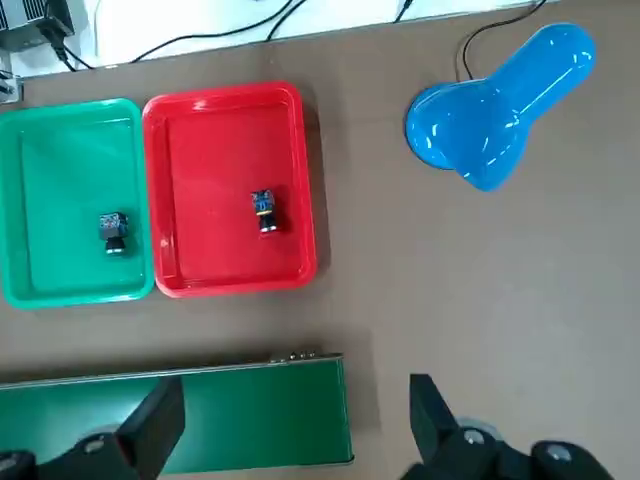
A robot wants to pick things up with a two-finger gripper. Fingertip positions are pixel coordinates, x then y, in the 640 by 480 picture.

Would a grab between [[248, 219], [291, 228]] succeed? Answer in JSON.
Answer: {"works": true}

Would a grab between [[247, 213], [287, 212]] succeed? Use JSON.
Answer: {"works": true}

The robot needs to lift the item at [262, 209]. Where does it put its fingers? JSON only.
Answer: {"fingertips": [[253, 215], [283, 209]]}

